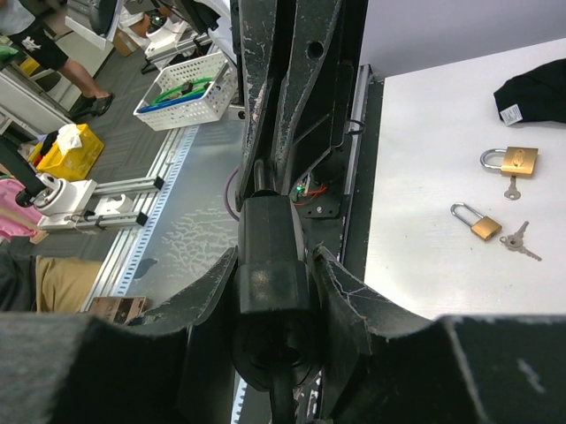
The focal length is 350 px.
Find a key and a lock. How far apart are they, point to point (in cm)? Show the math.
Key: at (514, 194), depth: about 49.6 cm
Lock: at (486, 227), depth: about 47.7 cm
Offset across the image: about 7.0 cm
Depth offset = 49.6 - 47.7 = 1.9 cm
Straight-line distance = sqrt(offset across the image^2 + depth offset^2) = sqrt(7.0^2 + 1.9^2) = 7.3 cm
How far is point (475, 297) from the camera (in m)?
0.450
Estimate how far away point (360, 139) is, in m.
0.685
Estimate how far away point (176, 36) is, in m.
1.317
